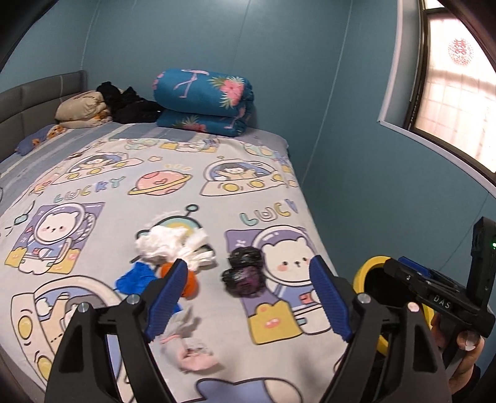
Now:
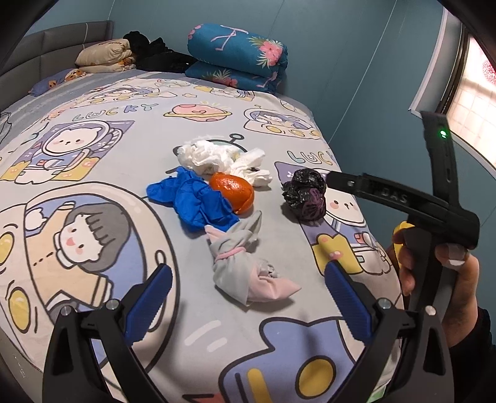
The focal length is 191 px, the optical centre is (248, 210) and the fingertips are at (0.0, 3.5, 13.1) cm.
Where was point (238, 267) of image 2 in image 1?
[170, 350]
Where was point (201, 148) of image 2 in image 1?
[155, 237]
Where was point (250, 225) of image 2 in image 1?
[182, 317]
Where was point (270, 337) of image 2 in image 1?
[203, 391]
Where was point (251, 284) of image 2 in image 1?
[178, 362]
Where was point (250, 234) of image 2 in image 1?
[183, 324]
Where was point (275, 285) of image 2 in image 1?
[196, 361]
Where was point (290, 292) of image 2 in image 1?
[208, 365]
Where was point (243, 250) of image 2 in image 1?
[175, 337]
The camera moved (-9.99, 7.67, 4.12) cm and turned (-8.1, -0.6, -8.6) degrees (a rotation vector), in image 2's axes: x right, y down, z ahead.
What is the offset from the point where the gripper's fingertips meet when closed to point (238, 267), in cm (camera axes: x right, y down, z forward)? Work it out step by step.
Same point in image 1: (170, 350)
Lens distortion: too large to triangulate
Depth ≈ 13.7 cm
Right of the camera = (x - centre x) * depth / focal length = (238 - 248) * 13.7 / 191 = -0.7 cm
Down from the camera = (y - centre y) * depth / focal length = (267 - 210) * 13.7 / 191 = 4.1 cm
Offset = (right, down, depth) - fingertips = (-0.7, 4.1, 13.7) - (0.0, 3.5, 13.1) = (-0.7, 0.6, 0.6) cm
Would the fingertips close on that exact spot? yes
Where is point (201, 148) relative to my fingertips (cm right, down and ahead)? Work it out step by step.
Same point in image 1: (155, 237)
Lens distortion: too large to triangulate
Depth ≈ 27.4 cm
Right of the camera ≈ -7.0 cm
Down from the camera ≈ -9.4 cm
Offset = (right, down, depth) - fingertips = (-7.0, -9.4, 27.4) - (0.0, 3.5, 13.1) = (-7.0, -12.9, 14.3) cm
Would the fingertips close on that exact spot? no
